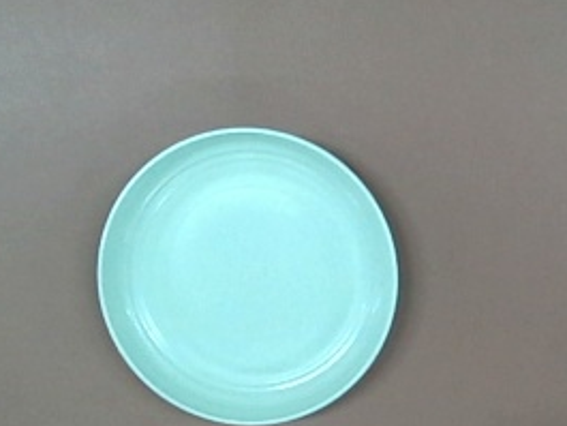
> Give a pixel on a green plate, and its distance along the optical axis in m. Don't guess: give "n/a" if it isn't shown.
249,277, 0.573 m
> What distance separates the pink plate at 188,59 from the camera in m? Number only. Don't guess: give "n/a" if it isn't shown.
n/a
